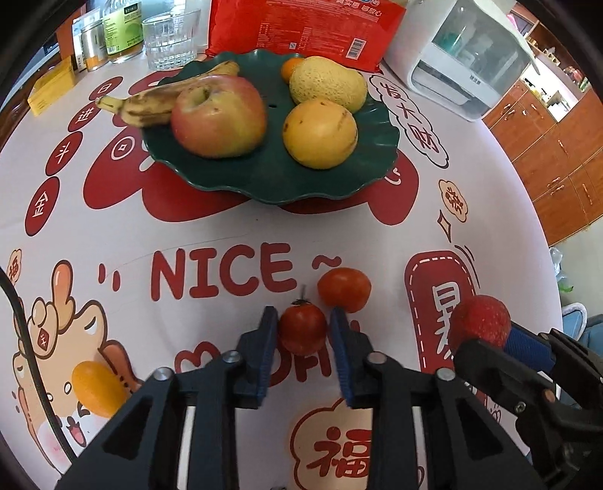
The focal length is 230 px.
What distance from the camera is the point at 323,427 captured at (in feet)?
0.373

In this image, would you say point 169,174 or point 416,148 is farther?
point 416,148

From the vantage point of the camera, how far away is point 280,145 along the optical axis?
171mm

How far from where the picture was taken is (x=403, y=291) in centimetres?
15.9

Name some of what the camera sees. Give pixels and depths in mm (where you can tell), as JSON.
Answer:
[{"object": "dark green plate", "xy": [271, 177], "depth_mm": 152}, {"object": "small orange", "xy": [292, 68]}, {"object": "banana", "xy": [151, 104], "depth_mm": 113}, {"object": "pale melon-like fruit", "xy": [328, 85], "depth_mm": 153}, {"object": "small red tomato", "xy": [302, 328], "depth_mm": 112}, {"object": "small yellow fruit", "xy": [99, 388]}]

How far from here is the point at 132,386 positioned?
0.095m

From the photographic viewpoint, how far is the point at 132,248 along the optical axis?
4.86 inches

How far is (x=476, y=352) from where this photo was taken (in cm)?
6.5

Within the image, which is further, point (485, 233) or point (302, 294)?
point (485, 233)

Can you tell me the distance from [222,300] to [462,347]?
0.125 metres

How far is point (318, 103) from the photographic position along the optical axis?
13.1cm

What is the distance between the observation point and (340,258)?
0.155 m

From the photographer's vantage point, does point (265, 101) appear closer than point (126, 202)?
No

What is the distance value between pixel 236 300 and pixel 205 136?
100mm

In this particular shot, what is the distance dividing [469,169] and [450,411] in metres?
0.345

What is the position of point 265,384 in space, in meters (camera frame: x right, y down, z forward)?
(-0.012, 0.046, 0.073)

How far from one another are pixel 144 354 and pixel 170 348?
0.018 m

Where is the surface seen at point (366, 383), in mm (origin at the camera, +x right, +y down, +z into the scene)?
(23, 44, 69)
